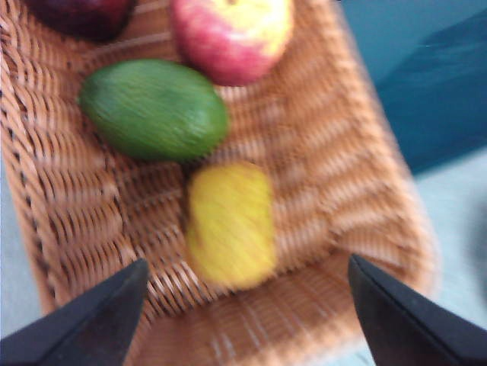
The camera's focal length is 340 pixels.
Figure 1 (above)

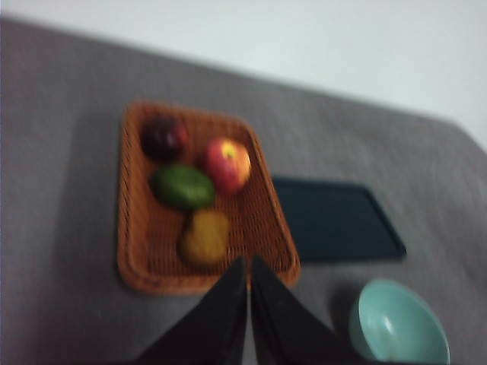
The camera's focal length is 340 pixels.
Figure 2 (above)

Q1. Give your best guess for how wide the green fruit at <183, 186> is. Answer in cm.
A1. 7.8 cm

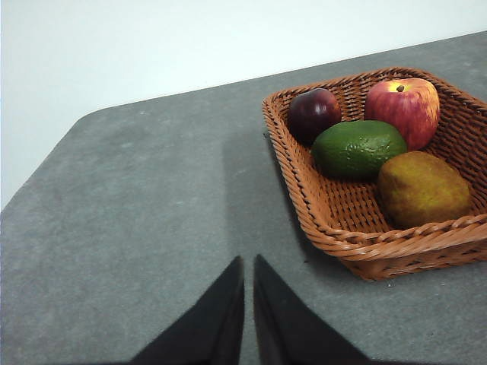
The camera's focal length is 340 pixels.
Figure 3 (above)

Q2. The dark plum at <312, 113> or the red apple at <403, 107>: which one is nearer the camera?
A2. the red apple

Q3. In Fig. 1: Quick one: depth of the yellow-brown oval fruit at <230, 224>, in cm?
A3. 18.4 cm

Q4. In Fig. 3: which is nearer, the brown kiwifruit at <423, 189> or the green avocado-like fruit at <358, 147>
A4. the brown kiwifruit

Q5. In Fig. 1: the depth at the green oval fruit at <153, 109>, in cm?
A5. 18.5 cm

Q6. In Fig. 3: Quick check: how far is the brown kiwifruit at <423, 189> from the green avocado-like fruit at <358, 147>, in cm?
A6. 7.5 cm

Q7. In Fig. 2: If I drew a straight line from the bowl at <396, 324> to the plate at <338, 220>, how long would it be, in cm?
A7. 17.8 cm

